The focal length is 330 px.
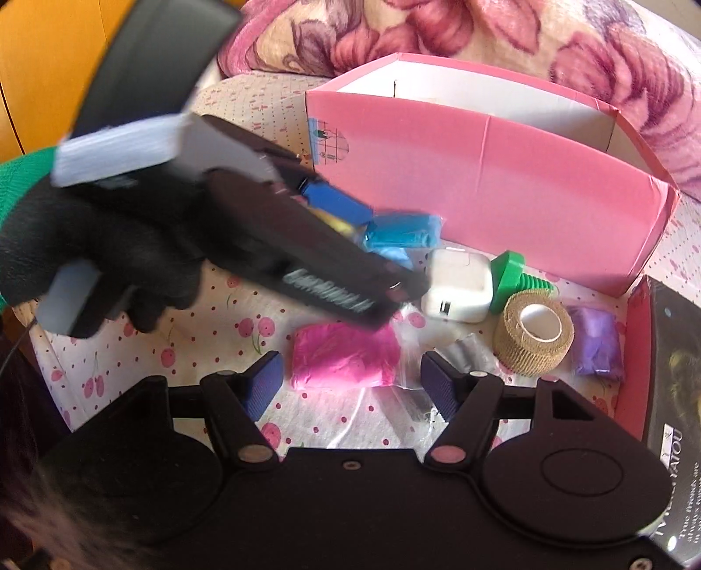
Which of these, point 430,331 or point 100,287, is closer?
point 100,287

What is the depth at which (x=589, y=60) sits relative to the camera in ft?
0.93

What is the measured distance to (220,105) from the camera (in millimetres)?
519

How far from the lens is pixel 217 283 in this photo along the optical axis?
21.9 centimetres

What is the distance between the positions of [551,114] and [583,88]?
0.14m

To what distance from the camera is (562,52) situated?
0.30 m

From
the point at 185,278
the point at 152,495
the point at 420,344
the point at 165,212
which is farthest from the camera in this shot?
the point at 420,344

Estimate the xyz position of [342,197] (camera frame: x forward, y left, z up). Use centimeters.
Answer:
(20.7, 0.7, 5.6)

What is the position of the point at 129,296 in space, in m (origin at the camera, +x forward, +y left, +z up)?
(0.126, 0.104, -0.006)

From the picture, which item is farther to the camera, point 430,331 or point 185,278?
point 430,331

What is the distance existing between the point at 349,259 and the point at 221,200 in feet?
0.16

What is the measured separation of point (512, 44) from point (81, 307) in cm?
56.4

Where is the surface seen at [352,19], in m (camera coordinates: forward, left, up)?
(0.485, 0.000, 0.518)

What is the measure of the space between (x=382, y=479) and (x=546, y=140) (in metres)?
0.19

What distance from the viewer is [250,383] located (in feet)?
0.33

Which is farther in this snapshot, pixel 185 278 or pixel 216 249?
pixel 185 278

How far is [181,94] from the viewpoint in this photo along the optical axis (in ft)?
0.22

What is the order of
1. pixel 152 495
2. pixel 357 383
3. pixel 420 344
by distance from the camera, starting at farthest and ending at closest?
1. pixel 420 344
2. pixel 357 383
3. pixel 152 495

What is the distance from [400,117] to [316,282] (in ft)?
0.46

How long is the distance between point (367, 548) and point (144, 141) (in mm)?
104

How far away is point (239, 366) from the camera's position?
0.17 meters

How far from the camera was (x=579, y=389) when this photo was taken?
152 millimetres

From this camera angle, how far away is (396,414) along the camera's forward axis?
153 millimetres
